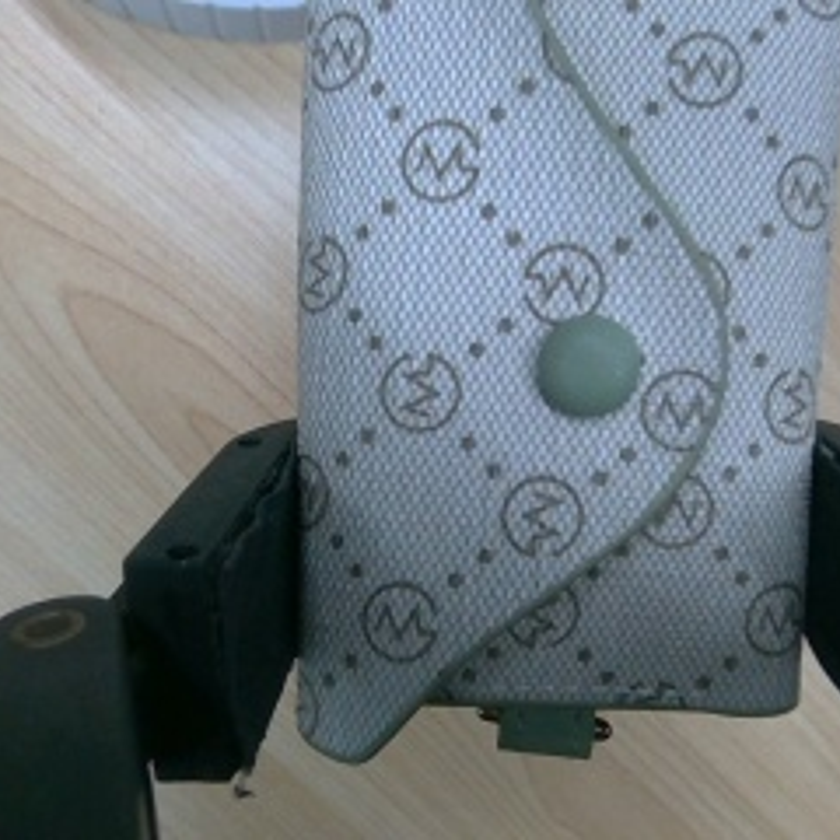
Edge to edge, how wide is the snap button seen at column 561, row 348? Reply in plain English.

The physical width of the snap button seen at column 561, row 348 comes out to 1 centimeter.

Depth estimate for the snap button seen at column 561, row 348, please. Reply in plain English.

The snap button seen at column 561, row 348 appears at a camera distance of 8 centimeters.

